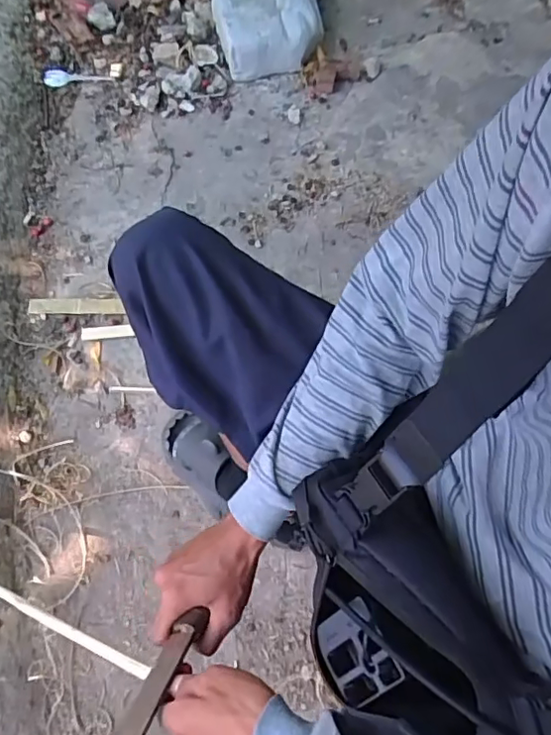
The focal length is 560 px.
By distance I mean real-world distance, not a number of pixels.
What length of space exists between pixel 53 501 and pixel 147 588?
208mm

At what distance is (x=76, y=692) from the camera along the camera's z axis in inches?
31.83

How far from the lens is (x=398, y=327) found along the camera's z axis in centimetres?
48.3

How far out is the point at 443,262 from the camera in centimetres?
40.9

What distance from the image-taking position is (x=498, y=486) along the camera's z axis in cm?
48.1

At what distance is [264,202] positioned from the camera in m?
1.184

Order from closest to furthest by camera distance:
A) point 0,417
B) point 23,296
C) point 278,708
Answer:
point 278,708 < point 0,417 < point 23,296

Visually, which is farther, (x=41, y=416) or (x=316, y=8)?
(x=316, y=8)

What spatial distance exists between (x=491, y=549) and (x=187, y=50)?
50.51 inches

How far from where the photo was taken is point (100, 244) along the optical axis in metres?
1.110

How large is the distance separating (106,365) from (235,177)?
516 millimetres

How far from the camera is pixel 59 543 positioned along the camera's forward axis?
872mm

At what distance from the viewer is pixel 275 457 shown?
0.534 m

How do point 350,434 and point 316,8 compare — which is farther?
point 316,8

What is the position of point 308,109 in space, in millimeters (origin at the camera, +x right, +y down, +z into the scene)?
(73, -588, 1279)

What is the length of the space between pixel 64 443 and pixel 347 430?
60.7cm

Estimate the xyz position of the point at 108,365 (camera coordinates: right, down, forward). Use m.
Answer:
(-0.305, -0.004, 0.997)

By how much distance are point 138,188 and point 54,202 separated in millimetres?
179

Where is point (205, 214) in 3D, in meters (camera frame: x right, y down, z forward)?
(-0.147, -0.318, 1.151)

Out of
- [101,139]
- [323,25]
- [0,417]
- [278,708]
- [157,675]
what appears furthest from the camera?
[323,25]

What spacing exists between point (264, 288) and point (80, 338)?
563 millimetres

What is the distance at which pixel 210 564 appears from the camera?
528mm

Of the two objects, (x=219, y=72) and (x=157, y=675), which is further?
(x=219, y=72)
